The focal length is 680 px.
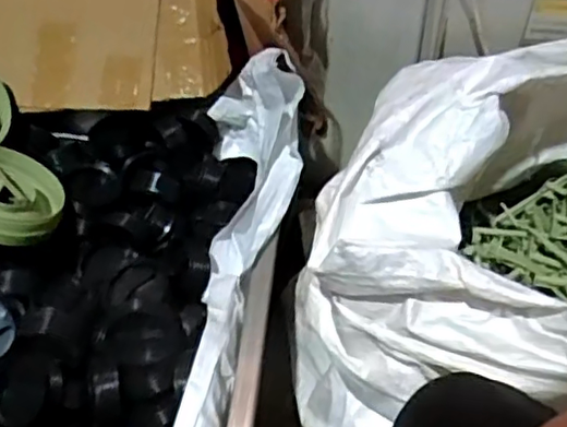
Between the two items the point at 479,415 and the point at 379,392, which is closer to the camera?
the point at 479,415

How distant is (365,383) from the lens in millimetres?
552

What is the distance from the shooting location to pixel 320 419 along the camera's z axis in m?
0.71

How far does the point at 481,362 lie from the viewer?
499 millimetres

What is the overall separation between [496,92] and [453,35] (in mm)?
210

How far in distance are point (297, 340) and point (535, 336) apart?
34.5 cm

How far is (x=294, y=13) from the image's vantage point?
2.431ft

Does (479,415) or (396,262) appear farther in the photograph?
(396,262)

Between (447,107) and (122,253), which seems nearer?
(447,107)

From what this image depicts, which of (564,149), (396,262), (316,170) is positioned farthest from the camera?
(316,170)

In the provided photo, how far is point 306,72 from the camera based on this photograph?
2.541 ft

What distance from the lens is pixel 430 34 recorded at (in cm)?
74.7

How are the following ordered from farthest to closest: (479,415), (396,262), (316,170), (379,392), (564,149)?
1. (316,170)
2. (564,149)
3. (379,392)
4. (396,262)
5. (479,415)

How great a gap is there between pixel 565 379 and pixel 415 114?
9.29 inches

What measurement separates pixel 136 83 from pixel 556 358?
589 mm

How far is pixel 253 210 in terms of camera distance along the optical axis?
755mm

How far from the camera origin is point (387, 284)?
1.658ft

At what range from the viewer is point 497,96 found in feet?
1.80

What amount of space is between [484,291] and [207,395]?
24.2 centimetres

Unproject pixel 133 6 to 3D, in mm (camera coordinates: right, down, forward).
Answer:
(-181, -251, 839)

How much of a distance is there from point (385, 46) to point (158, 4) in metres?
0.28

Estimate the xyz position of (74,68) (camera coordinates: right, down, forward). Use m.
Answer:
(-0.251, -0.174, 0.834)

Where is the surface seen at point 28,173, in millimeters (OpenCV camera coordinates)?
(-287, -45, 778)
